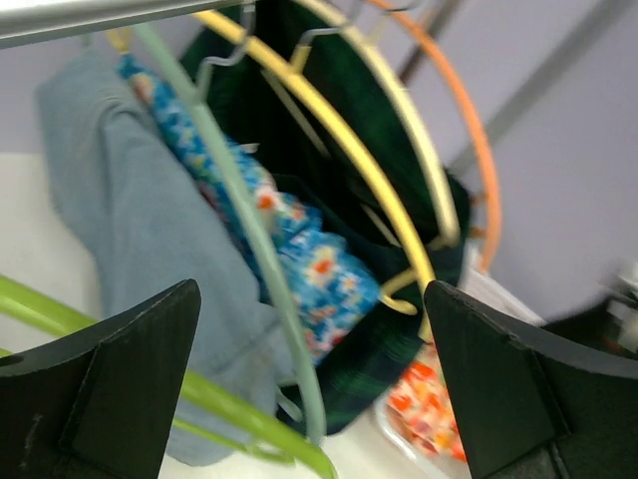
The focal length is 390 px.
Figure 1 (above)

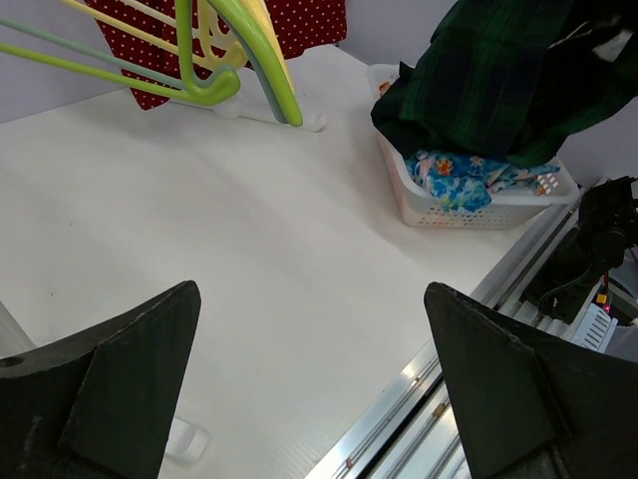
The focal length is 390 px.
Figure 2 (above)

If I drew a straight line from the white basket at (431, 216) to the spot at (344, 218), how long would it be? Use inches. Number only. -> 5.0
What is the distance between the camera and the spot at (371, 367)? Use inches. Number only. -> 17.6
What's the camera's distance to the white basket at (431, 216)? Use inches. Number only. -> 21.9
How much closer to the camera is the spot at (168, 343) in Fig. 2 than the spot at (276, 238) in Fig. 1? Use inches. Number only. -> 8.3
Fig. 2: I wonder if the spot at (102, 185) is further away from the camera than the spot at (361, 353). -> Yes.
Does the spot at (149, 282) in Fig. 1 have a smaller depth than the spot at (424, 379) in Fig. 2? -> Yes.
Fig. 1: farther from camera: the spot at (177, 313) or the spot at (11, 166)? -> spot at (11, 166)
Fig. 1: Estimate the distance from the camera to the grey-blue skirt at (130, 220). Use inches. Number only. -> 12.4
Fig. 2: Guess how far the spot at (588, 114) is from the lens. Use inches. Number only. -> 16.1
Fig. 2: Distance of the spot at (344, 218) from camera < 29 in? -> Yes.
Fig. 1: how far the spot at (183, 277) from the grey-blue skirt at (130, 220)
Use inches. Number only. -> 3.0
